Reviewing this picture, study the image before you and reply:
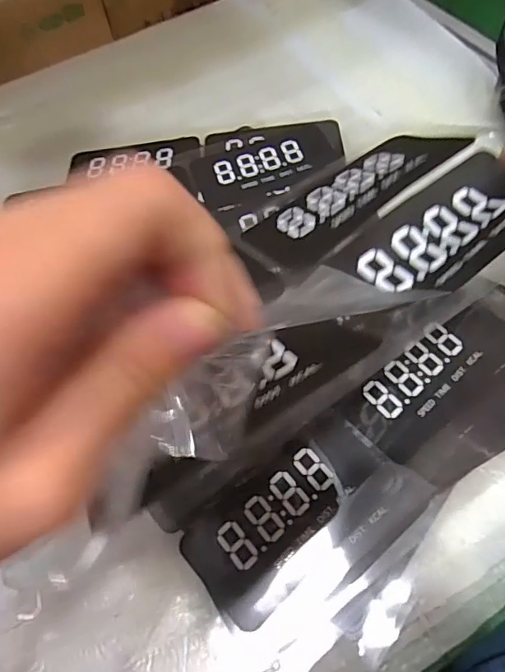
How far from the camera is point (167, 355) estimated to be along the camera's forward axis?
0.396 ft

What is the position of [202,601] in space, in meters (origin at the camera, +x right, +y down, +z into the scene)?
(-0.025, 0.133, 0.248)

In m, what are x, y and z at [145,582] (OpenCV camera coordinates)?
(-0.055, 0.127, 0.255)

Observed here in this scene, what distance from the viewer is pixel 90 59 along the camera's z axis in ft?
1.577

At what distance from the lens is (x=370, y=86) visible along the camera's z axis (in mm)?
425

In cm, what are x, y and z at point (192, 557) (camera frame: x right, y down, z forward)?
(-3.1, 11.5, 25.8)

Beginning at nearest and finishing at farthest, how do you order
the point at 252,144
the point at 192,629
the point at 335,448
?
the point at 192,629 → the point at 335,448 → the point at 252,144

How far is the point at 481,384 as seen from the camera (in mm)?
293

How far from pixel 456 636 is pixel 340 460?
9.7cm

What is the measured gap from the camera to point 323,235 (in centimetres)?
23.1

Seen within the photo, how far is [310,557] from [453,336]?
15.8 centimetres

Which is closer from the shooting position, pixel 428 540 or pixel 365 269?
pixel 365 269

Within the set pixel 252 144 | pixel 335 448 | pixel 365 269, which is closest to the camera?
pixel 365 269

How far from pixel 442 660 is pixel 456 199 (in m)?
0.216

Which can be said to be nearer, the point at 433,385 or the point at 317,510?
the point at 317,510

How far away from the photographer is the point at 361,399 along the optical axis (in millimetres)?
293

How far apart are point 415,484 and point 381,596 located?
0.192ft

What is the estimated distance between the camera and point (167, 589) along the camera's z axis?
0.830 ft

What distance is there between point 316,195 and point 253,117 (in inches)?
8.21

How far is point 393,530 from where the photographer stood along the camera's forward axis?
0.843 ft

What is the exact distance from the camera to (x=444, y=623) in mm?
241

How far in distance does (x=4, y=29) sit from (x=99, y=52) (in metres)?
0.544
